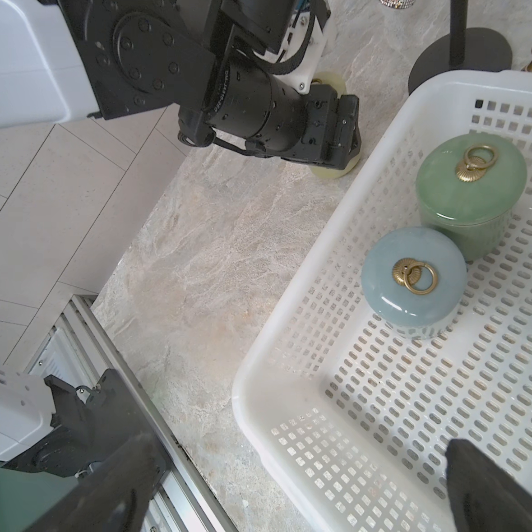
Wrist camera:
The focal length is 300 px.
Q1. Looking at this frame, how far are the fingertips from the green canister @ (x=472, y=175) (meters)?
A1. 0.24 m, roughly.

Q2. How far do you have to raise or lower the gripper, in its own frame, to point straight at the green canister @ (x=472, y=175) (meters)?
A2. Move 0.05 m up.

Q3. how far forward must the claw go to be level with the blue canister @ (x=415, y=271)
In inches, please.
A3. About 6 in along the axis.

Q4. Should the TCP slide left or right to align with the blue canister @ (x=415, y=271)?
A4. It's right for the blue canister @ (x=415, y=271).

